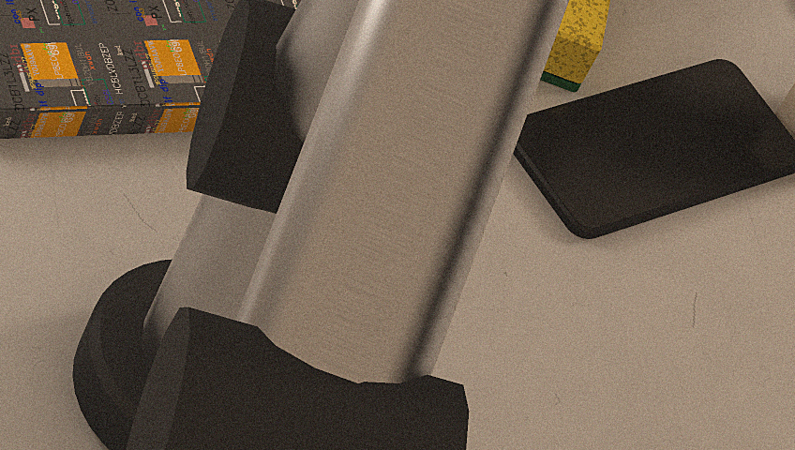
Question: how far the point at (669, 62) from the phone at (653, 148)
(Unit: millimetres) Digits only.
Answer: 75

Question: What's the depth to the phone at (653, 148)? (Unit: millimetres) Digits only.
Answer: 1703

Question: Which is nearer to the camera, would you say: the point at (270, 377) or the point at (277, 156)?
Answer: point at (270, 377)

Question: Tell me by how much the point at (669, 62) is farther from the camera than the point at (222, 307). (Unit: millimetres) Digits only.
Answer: 343

